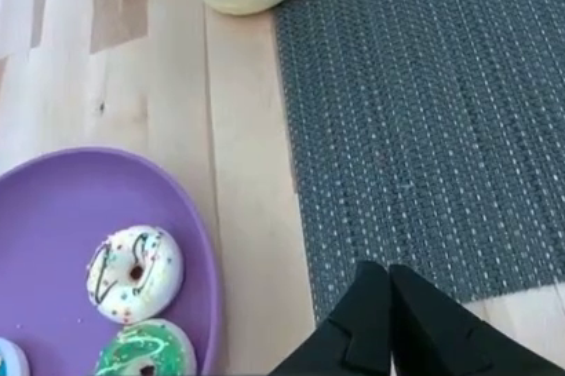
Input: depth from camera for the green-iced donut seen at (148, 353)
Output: 19.5 cm
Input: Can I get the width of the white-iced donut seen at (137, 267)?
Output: 4.5 cm
